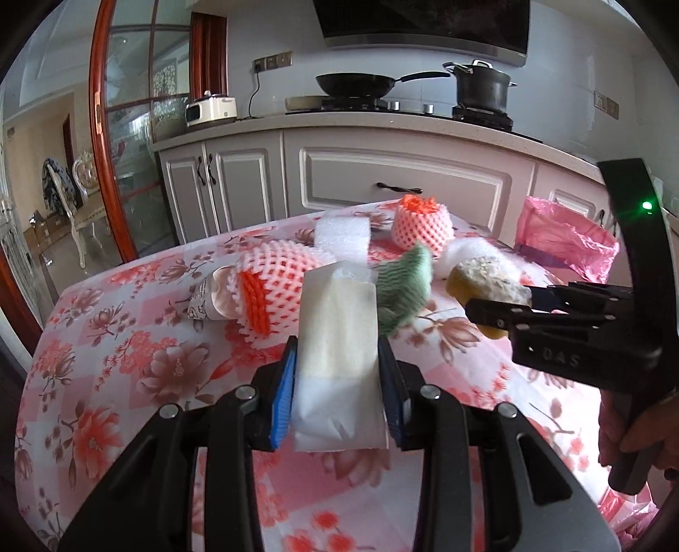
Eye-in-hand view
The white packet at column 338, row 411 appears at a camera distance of 9.6 cm.
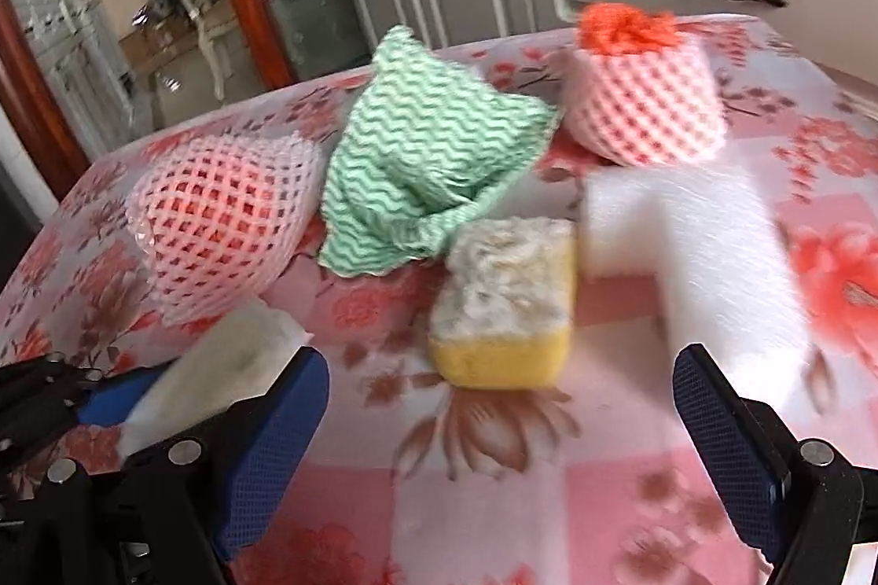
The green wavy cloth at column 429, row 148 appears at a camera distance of 22.5 cm.
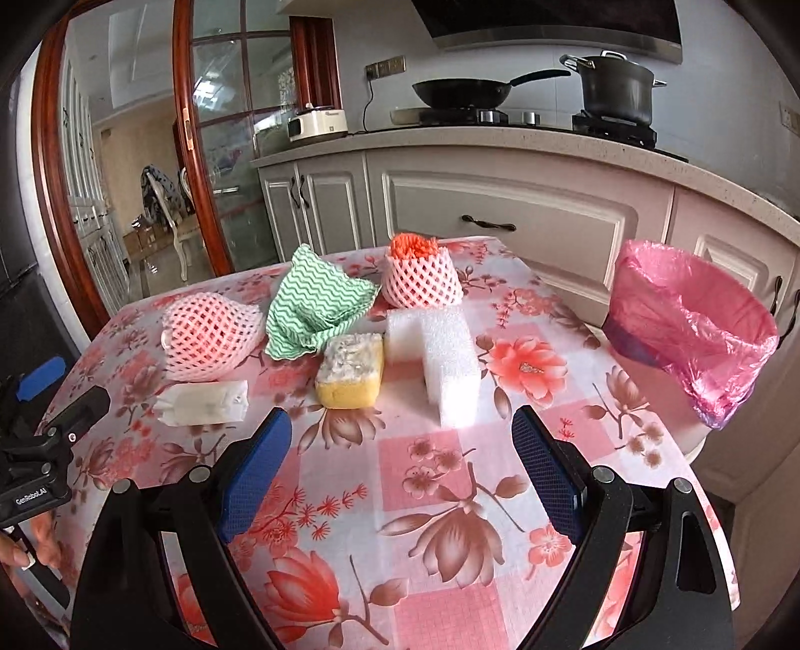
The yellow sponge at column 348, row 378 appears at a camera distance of 22.8 cm.
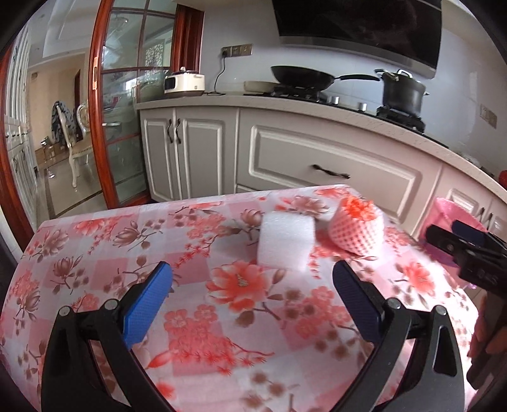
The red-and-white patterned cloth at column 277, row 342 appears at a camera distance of 16.1 cm.
